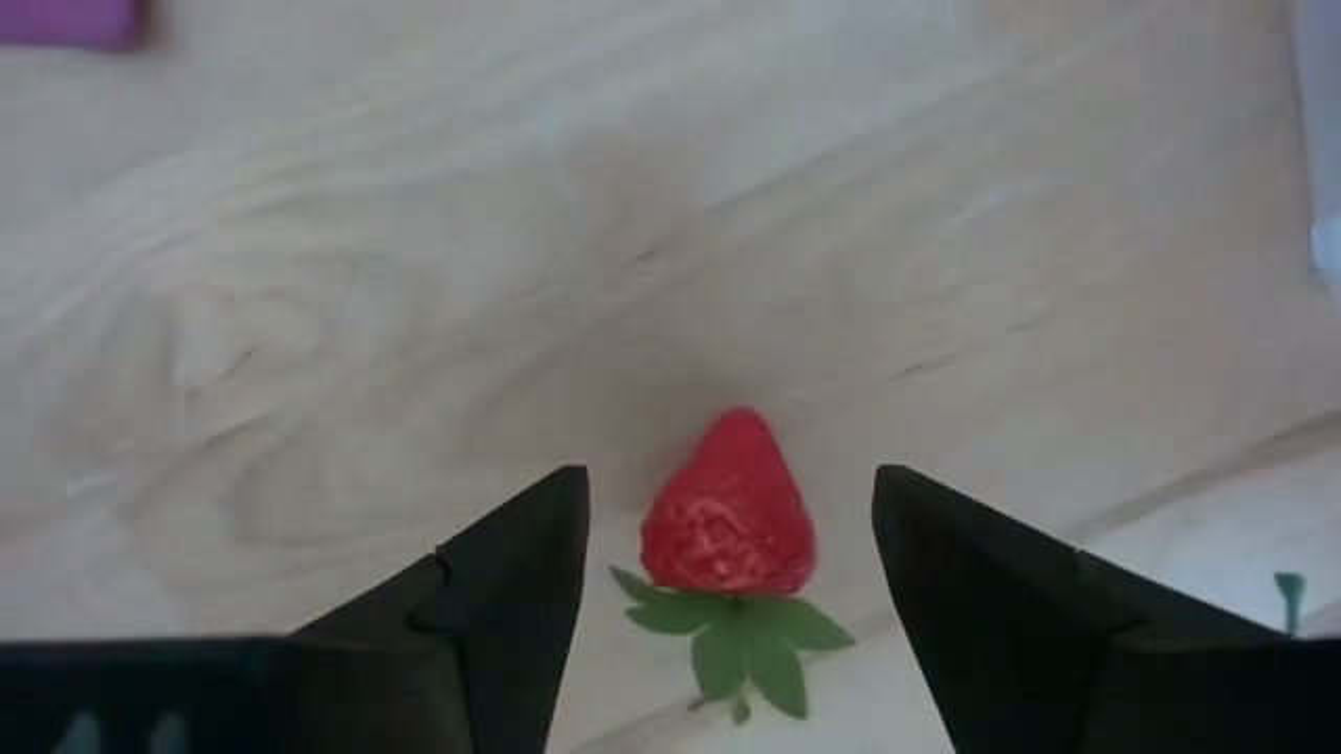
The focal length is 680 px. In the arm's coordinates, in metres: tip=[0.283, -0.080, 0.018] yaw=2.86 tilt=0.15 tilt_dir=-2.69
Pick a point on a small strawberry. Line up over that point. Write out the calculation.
Small strawberry: at (730, 514)
Spot straight below the gripper: (738, 501)
Gap right in the image ≈ -0.002 m
Gap up in the image ≈ -0.002 m
Image right, in the arm's axes = (cos(yaw), sin(yaw)) = (cos(2.86), sin(2.86)) = (-0.961, 0.278)
Image up, in the arm's axes = (-sin(yaw), cos(yaw)) = (-0.278, -0.961)
Move = gap right * image right + gap up * image up = -0.002 * (-0.961, 0.278) + (-0.002) * (-0.278, -0.961) = (0.002, 0.001) m
Target = tip + move = (0.283, -0.080) + (0.002, 0.001) = (0.285, -0.079) m
Distance to move = sqrt(0.002^2 + 0.001^2) = 0.002 m
Lined up to begin with (within 0.02 m)? 0.002 < 0.02, so yes
